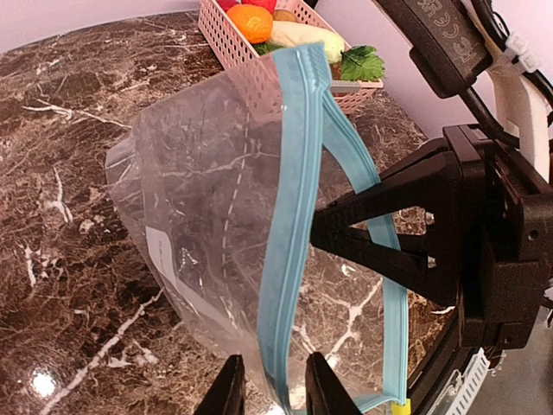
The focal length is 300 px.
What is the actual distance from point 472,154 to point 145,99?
36.6cm

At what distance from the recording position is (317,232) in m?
0.144

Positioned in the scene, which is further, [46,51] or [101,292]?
[46,51]

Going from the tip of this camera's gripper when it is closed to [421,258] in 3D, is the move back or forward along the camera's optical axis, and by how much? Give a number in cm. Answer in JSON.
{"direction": "forward", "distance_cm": 3.0}

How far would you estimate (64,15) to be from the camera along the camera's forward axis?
350 millimetres

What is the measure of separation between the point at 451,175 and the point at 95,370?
0.902ft

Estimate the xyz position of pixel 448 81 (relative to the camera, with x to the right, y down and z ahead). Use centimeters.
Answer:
(6.0, -4.2, 8.0)

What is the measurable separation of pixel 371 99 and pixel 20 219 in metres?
0.593

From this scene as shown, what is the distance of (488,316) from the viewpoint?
0.255 ft

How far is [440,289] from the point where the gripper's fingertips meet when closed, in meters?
0.076

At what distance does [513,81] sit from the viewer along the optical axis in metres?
0.078

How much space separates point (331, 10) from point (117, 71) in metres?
0.593

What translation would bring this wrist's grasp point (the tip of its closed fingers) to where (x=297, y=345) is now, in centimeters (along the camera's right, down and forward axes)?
(2.5, 7.8, 17.3)

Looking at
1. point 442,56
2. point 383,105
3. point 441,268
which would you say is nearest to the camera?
point 442,56

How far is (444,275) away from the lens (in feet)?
0.349

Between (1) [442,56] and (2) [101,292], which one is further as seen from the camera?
(2) [101,292]

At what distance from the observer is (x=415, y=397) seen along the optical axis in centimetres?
27.1

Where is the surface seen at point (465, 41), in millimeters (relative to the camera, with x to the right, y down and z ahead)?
(64, -55, 71)

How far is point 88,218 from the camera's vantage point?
0.252m

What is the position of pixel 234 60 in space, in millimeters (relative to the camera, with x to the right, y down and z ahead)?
(-49, -209, 383)

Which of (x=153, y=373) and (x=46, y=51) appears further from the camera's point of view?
(x=46, y=51)

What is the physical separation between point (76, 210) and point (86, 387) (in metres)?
0.166

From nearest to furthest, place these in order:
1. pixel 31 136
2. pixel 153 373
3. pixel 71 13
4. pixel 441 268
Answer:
pixel 441 268
pixel 153 373
pixel 31 136
pixel 71 13

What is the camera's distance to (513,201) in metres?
0.069

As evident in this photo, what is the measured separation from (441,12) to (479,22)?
1.3 cm

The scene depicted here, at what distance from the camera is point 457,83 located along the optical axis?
0.259 feet

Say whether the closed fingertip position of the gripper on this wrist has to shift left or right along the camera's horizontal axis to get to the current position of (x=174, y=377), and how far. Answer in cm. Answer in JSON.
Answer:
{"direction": "left", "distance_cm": 8.2}
